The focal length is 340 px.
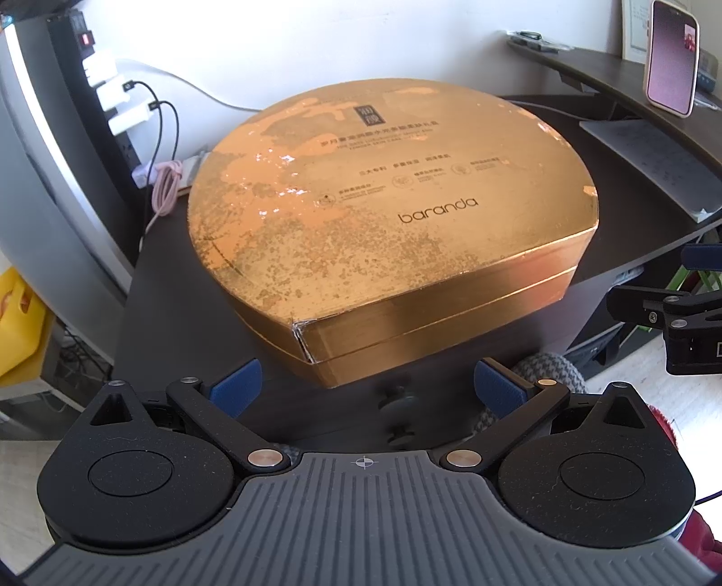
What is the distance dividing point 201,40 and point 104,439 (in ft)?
1.974

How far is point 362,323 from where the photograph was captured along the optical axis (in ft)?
0.677

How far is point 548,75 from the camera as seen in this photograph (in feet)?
1.908

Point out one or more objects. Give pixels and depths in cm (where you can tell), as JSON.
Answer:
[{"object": "dark counter", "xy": [180, 307], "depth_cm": 33.6}, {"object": "charging cables", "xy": [162, 131]}]

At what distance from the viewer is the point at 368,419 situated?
0.395 m

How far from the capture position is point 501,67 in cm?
56.0

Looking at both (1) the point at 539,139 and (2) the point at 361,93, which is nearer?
(1) the point at 539,139

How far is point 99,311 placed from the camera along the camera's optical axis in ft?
1.603

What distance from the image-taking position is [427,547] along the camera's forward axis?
4.0cm

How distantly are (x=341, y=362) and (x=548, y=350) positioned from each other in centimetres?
34.1

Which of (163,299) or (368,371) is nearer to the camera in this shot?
(368,371)

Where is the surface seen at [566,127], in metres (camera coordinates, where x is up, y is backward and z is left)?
(0.300, -0.503, -0.372)

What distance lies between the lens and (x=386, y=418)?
15.95 inches

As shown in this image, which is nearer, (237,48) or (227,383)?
(227,383)

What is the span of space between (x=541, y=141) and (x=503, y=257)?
16.5cm

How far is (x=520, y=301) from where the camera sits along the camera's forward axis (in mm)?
252

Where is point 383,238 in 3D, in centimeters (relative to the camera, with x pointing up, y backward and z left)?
(3.2, -22.0, -1.0)

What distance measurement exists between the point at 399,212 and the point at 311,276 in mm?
77
